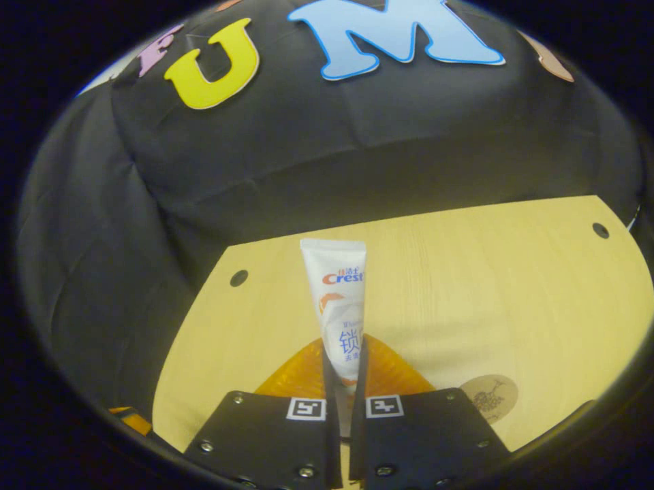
Can you measure the round brown coaster at <488, 398> to the spot at <335, 233>? I need it in centimeters. Leave out the unit. 47.0
Report the depth value at the round brown coaster at <488, 398>. I need it in centimeters. Leave out the unit. 13.3
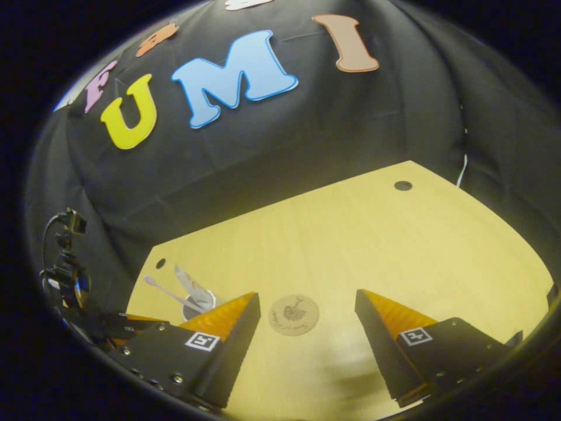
Can you measure the spot at <272, 304> to the coaster at <293, 314>? I need it in centimeters. Leave out the unit. 4.8
Report the depth value at the spot at <329, 368>. I need it in centimeters. Leave out the unit. 16.1
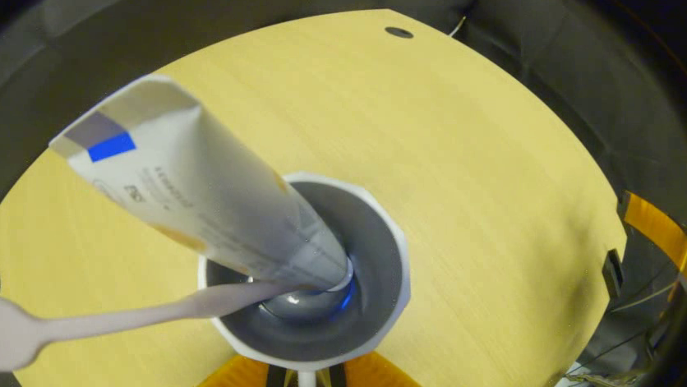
Can you measure the white cup at <377, 255> to the spot at <370, 70>? I need it in centimeters. Leave out the unit. 32.0
Report the depth value at the spot at <203, 332>. I need it in centimeters. Leave out the unit. 16.6
